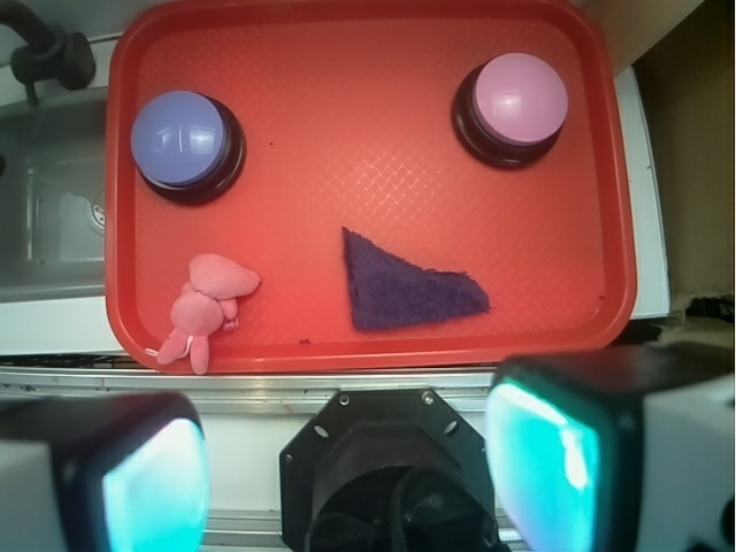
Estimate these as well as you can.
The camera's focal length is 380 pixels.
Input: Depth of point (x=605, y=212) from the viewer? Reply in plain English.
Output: Close to 294 mm.
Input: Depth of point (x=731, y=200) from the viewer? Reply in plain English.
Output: Close to 250 mm.
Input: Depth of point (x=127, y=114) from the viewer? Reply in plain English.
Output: Close to 293 mm.
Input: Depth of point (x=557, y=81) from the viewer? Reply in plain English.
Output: Close to 266 mm.
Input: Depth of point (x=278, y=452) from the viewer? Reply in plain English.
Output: Close to 284 mm.
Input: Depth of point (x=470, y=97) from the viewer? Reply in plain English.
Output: Close to 272 mm.
